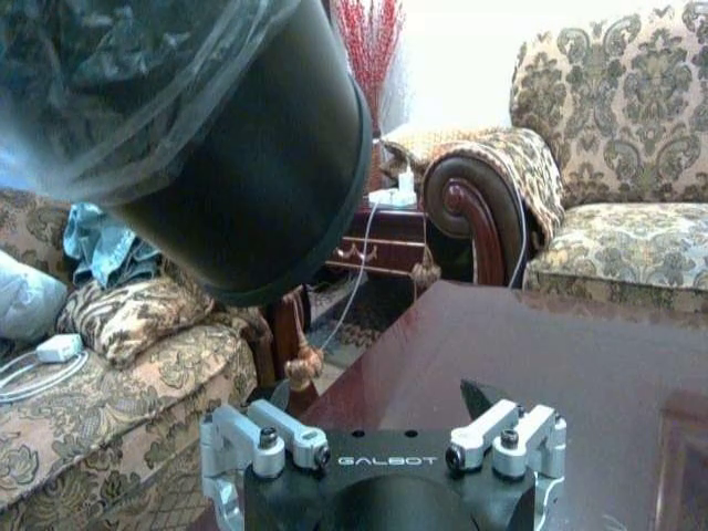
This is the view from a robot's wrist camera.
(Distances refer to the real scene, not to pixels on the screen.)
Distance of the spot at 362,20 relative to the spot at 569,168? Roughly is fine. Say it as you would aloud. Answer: One hundred twenty-four centimetres.
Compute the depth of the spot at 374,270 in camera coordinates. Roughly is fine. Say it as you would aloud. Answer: One hundred forty-eight centimetres.
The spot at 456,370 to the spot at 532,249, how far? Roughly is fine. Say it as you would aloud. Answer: Seventy-two centimetres.
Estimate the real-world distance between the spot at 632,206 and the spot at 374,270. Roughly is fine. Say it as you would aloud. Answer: Ninety-two centimetres.
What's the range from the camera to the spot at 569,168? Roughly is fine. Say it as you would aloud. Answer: One hundred thirty-eight centimetres.
